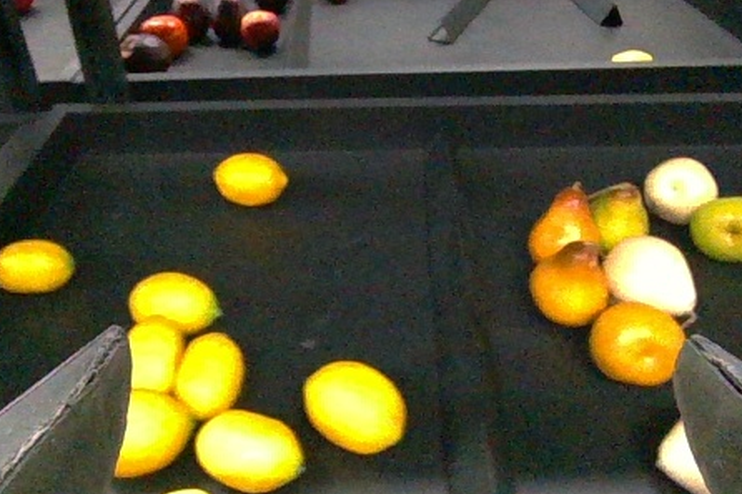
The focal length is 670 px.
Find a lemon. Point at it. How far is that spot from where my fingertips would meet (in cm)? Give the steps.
Where the fingertips would meet: at (400, 356), depth ≈ 10.0 cm
Lemon: at (355, 406), depth ≈ 51.0 cm
Ahead = object depth − fingertip depth = 51.0 − 10.0 = 41.0 cm
Right of the fingertips ≈ -0.2 cm
Down from the fingertips ≈ 13.1 cm
Total distance = √(ahead² + right² + down²) = √(41.0² + (-0.2)² + 13.1²) = 43.0 cm
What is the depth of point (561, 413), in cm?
56.2
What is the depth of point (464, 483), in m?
0.479
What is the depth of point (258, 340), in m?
0.644
